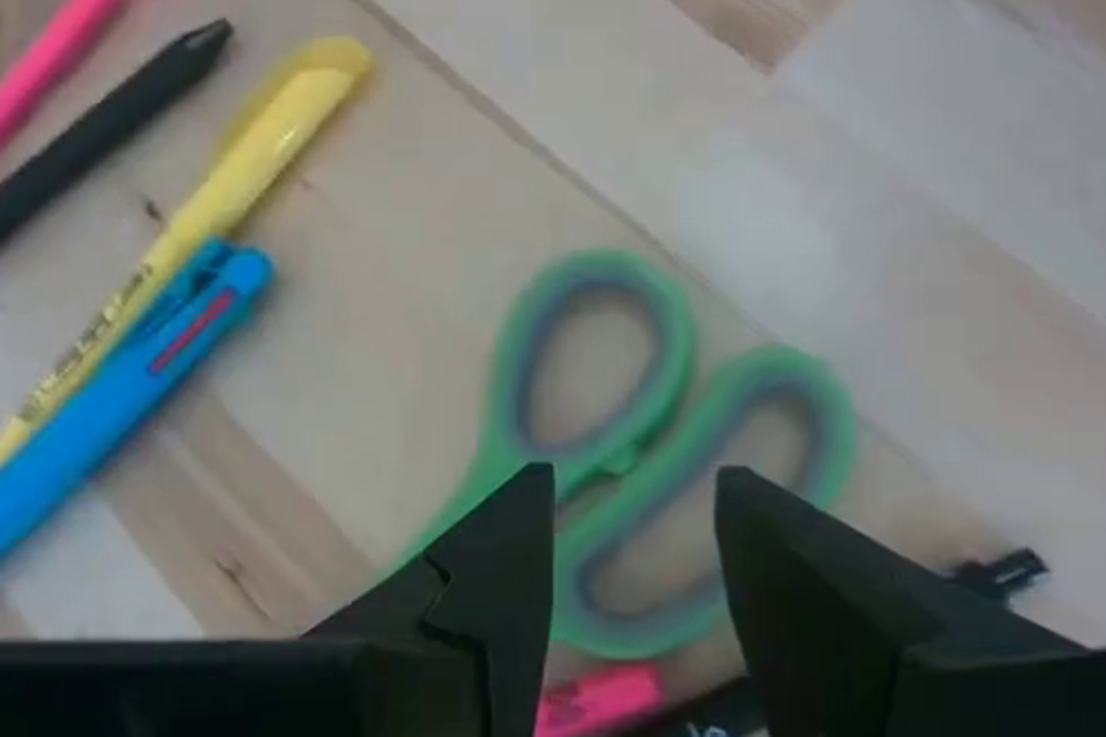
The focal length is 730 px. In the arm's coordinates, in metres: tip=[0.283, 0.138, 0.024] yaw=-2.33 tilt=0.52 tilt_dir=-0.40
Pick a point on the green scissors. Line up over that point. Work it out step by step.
Green scissors: pixel (632, 487)
Going straight down, the gripper lands at: (657, 483)
Offset right in the picture ≈ -0.004 m
Offset up in the picture ≈ -0.001 m
Picture right, in the arm's axes = (cos(yaw), sin(yaw)) = (cos(-2.33), sin(-2.33)) = (-0.688, -0.725)
Picture up, in the arm's axes = (-sin(yaw), cos(yaw)) = (0.725, -0.688)
Move = offset right × picture right + offset up × picture up = -0.004 × (-0.688, -0.725) + (-0.001) × (0.725, -0.688) = (0.002, 0.004) m
Goal = tip + move = (0.283, 0.138) + (0.002, 0.004) = (0.285, 0.142) m
Length of the move = √(0.002² + 0.004²) = 0.004 m
Lined up before the move (within 0.02 m)? 0.004 < 0.02, so yes
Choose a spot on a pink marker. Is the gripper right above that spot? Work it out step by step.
Pink marker: pixel (601, 706)
Going straight down, the gripper lands at: (657, 483)
Offset right in the picture ≈ -0.010 m
Offset up in the picture ≈ -0.043 m
Picture right, in the arm's axes = (cos(yaw), sin(yaw)) = (cos(-2.33), sin(-2.33)) = (-0.688, -0.725)
Picture up, in the arm's axes = (-sin(yaw), cos(yaw)) = (0.725, -0.688)
Move = offset right × picture right + offset up × picture up = -0.010 × (-0.688, -0.725) + (-0.043) × (0.725, -0.688) = (-0.024, 0.037) m
Goal = tip + move = (0.283, 0.138) + (-0.024, 0.037) = (0.259, 0.175) m
Length of the move = √((-0.024)² + 0.037²) = 0.044 m
Lined up (within 0.02 m)? 0.044 ≥ 0.02, so no
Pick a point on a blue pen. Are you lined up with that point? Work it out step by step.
Blue pen: pixel (52, 464)
Going straight down, the gripper lands at: (657, 483)
Offset right in the picture ≈ -0.139 m
Offset up in the picture ≈ 0.002 m
Picture right, in the arm's axes = (cos(yaw), sin(yaw)) = (cos(-2.33), sin(-2.33)) = (-0.688, -0.725)
Picture up, in the arm's axes = (-sin(yaw), cos(yaw)) = (0.725, -0.688)
Move = offset right × picture right + offset up × picture up = -0.139 × (-0.688, -0.725) + 0.002 × (0.725, -0.688) = (0.097, 0.099) m
Goal = tip + move = (0.283, 0.138) + (0.097, 0.099) = (0.380, 0.237) m
Length of the move = √(0.097² + 0.099²) = 0.139 m
Lined up (within 0.02 m)? 0.139 ≥ 0.02, so no
